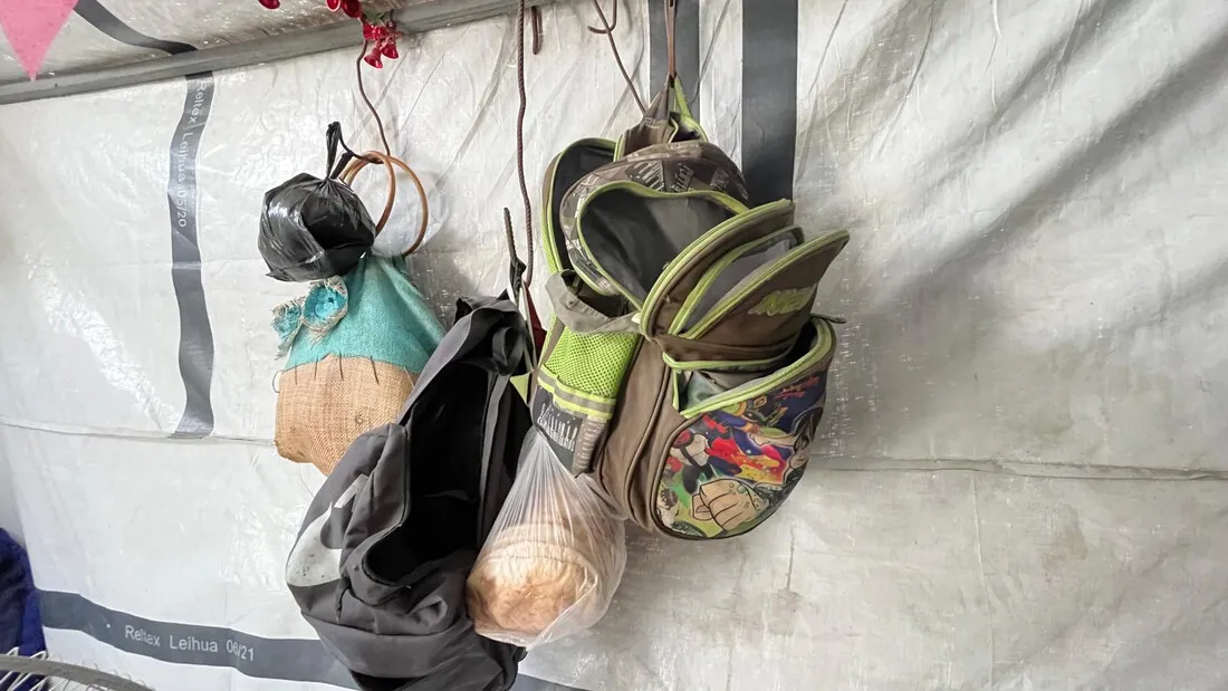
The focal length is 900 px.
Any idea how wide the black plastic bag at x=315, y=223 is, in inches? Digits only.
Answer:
5.1
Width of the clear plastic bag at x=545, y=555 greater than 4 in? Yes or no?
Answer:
yes
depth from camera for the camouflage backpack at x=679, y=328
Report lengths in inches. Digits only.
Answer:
28.8
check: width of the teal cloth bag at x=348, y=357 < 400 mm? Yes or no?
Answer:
yes
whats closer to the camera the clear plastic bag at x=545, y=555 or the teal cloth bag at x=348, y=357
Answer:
clear plastic bag
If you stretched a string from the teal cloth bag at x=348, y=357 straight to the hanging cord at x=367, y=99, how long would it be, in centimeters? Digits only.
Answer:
34.8
